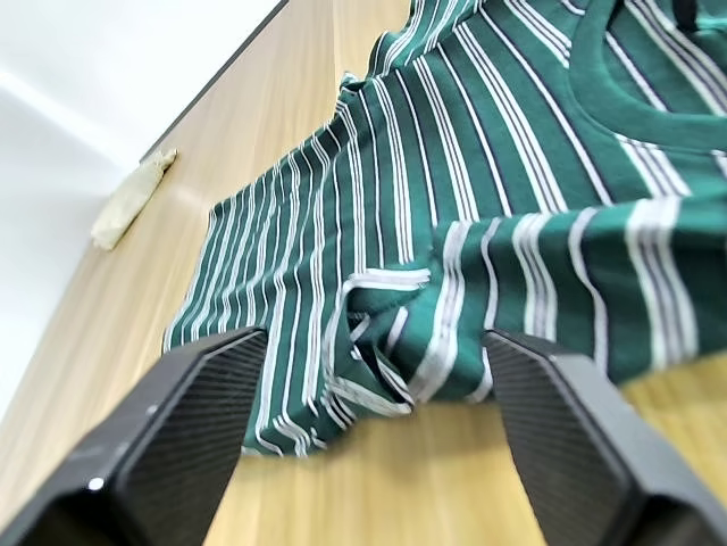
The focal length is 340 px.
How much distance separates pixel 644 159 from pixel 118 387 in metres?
0.454

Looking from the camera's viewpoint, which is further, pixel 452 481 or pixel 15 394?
pixel 15 394

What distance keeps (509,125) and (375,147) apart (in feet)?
0.329

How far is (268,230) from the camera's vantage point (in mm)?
313

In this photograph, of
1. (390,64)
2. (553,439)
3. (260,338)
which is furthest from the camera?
(390,64)

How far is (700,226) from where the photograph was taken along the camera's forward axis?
10.8cm

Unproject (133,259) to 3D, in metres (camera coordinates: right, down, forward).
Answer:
(-0.364, -0.056, 0.535)

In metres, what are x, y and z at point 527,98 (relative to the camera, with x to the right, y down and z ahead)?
(0.087, -0.108, 0.188)

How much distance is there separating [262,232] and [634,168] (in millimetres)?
272

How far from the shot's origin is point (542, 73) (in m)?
0.189

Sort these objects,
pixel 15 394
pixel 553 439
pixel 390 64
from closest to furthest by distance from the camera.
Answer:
1. pixel 553 439
2. pixel 390 64
3. pixel 15 394

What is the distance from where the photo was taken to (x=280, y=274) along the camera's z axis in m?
0.260

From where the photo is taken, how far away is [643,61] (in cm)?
15.7

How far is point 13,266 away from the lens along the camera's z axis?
639 millimetres

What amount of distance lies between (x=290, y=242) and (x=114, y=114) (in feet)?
2.619

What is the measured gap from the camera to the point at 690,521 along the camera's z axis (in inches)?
1.62

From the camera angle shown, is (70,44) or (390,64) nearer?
(390,64)

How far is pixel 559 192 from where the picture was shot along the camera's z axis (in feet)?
0.505

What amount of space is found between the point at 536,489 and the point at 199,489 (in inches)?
2.63

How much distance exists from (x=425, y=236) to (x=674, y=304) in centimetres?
10.8

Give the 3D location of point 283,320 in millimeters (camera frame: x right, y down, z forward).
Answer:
(-58, 17, 233)

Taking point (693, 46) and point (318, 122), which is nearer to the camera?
point (693, 46)

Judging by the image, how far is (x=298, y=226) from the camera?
0.931ft
